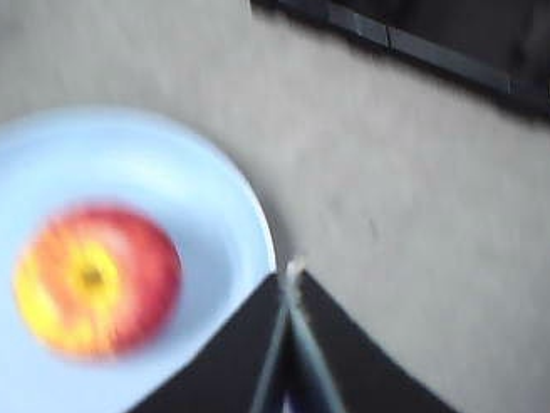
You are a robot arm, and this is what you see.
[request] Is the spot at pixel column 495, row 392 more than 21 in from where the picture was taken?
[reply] no
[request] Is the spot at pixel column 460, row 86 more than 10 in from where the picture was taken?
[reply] yes
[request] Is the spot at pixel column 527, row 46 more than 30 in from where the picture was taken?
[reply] no
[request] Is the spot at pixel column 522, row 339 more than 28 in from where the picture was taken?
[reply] no
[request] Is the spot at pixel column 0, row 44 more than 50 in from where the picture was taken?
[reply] no
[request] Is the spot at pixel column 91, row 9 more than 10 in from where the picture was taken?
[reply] yes
